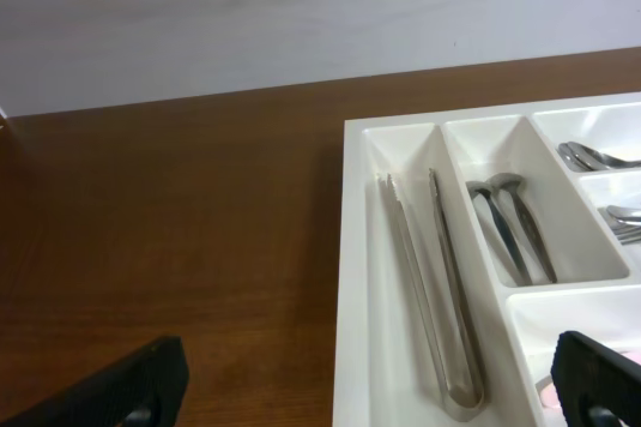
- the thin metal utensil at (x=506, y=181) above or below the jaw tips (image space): above
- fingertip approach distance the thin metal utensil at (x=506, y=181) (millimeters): 263
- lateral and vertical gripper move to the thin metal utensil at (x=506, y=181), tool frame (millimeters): right by 123, down by 55
